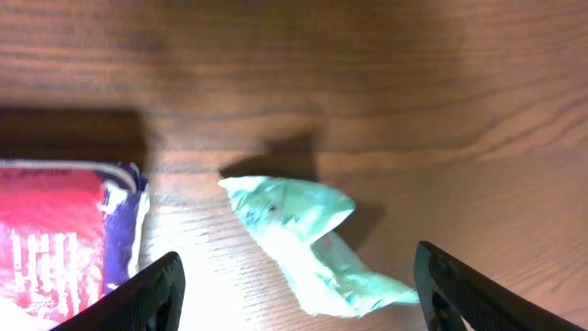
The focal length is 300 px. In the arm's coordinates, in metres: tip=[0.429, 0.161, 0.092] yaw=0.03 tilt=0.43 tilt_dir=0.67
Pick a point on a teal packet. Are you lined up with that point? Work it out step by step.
Teal packet: at (290, 211)
Spot straight below the gripper: (241, 199)
Offset right in the picture ≈ 0.021 m
Offset up in the picture ≈ -0.001 m
Picture right, in the arm's axes = (cos(yaw), sin(yaw)) = (cos(0.03), sin(0.03)) = (1.000, 0.030)
Picture up, in the arm's axes = (-sin(yaw), cos(yaw)) = (-0.030, 1.000)
Move = offset right · picture right + offset up · picture up = 0.021 · (1.000, 0.030) + (-0.001) · (-0.030, 1.000) = (0.021, 0.000) m
Goal = tip + move = (0.429, 0.161) + (0.021, 0.000) = (0.450, 0.161) m
Length of the move = √(0.021² + 0.000²) = 0.021 m
Lined up (within 0.02 m)? 0.021 ≥ 0.02, so no
